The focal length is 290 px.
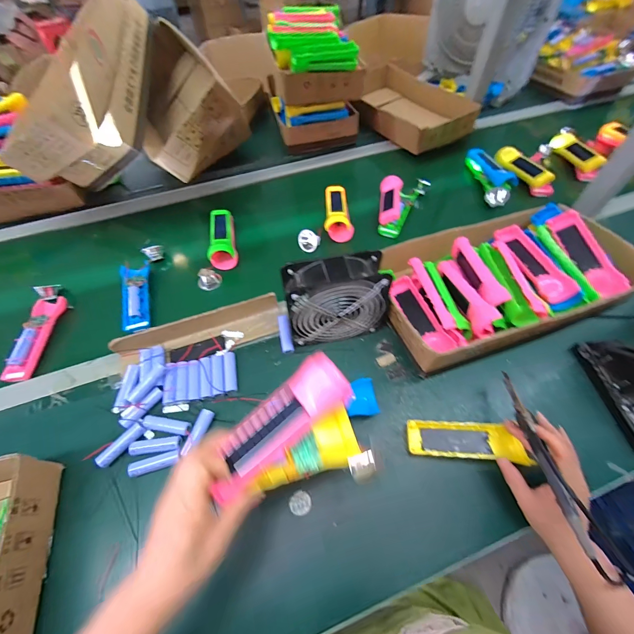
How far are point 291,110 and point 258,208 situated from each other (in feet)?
0.919

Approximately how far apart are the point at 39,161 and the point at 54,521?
665 mm

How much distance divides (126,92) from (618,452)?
107.6cm

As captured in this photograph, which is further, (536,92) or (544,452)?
(536,92)

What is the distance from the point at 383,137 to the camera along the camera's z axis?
89.4 cm

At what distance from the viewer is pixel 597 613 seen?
0.298 m

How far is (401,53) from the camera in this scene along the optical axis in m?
1.523

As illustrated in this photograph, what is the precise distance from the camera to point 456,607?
1.207 feet

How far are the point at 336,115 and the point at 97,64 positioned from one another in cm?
53.4

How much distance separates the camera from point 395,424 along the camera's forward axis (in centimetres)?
43.0

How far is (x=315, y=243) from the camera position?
0.624 m

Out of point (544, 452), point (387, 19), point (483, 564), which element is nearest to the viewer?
point (544, 452)

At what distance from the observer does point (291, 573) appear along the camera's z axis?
0.367 m

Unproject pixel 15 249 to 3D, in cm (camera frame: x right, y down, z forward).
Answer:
(-77.3, -17.3, 75.4)

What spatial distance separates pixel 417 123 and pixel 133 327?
2.723ft

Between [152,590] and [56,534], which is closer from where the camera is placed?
[152,590]

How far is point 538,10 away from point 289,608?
4.663 feet

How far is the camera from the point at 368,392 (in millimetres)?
448

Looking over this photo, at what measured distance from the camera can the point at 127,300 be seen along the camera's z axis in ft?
1.780

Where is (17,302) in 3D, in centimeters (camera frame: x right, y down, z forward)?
(-79.2, -3.8, 77.8)

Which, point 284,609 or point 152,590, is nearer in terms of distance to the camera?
point 152,590

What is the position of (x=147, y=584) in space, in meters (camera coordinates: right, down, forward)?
(-0.133, 0.210, 0.231)

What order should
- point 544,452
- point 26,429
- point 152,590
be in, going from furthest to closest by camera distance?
point 26,429 → point 544,452 → point 152,590
